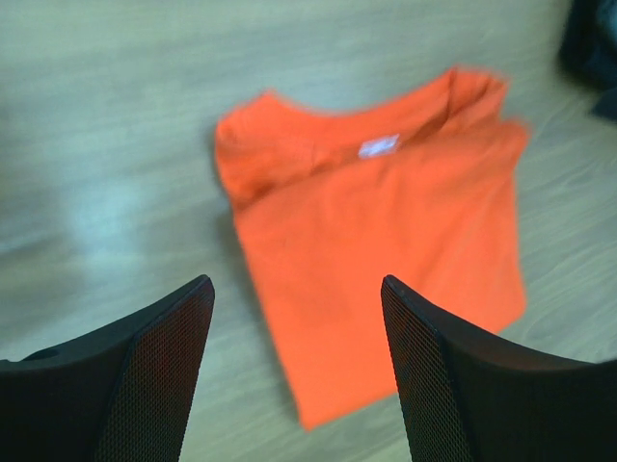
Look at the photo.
For point x=247, y=97 versus point x=515, y=240, the deeper object is point x=515, y=240.
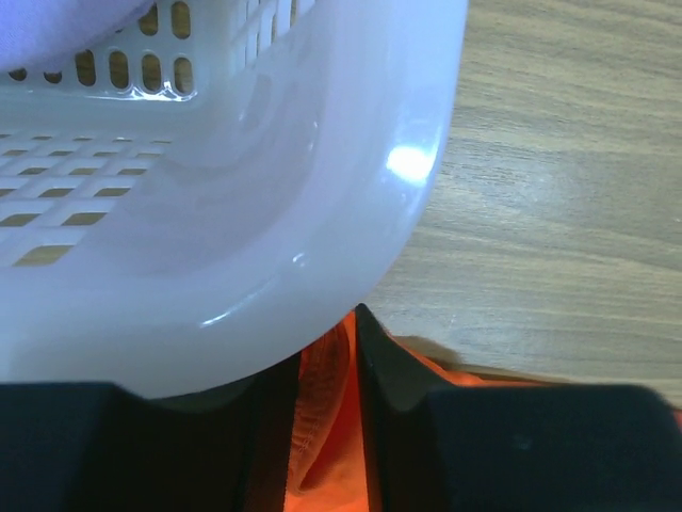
For point x=539, y=77 versus point x=377, y=236, the deeper object is point x=539, y=77.
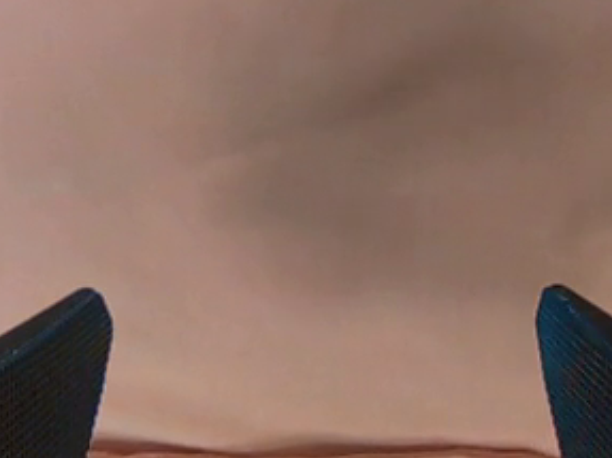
For point x=62, y=401 versus point x=199, y=373, the deeper object is point x=199, y=373.
